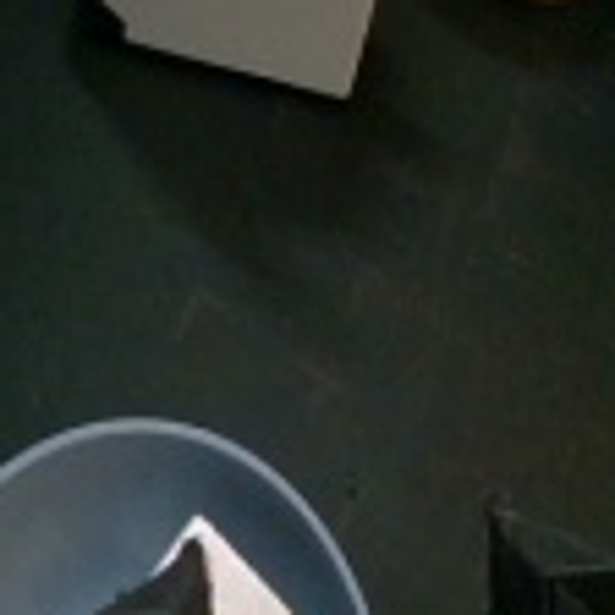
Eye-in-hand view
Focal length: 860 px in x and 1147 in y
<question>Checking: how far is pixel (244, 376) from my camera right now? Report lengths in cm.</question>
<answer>29</answer>
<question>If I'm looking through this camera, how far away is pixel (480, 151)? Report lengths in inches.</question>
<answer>14</answer>
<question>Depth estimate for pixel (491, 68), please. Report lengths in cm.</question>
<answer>38</answer>
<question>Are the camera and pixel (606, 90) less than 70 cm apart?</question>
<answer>Yes.</answer>
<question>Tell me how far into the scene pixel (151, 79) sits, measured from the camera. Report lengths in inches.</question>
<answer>13</answer>
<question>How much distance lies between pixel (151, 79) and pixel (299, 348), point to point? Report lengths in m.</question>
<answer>0.10</answer>
